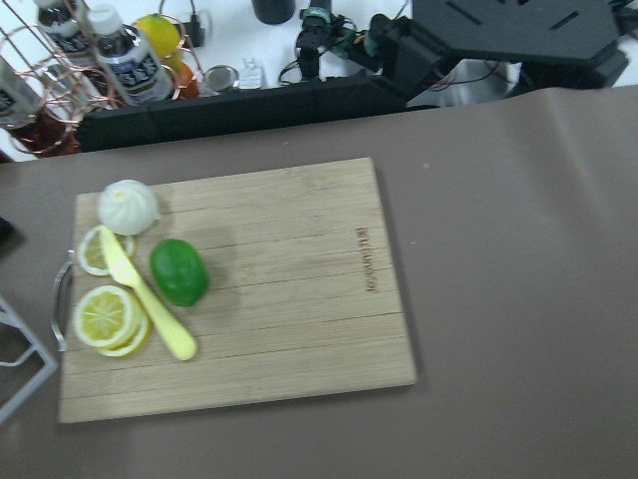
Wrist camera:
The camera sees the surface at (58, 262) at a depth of 501mm.
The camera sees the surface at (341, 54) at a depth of 666mm.
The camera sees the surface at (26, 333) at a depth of 463mm.
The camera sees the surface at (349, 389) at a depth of 413mm.
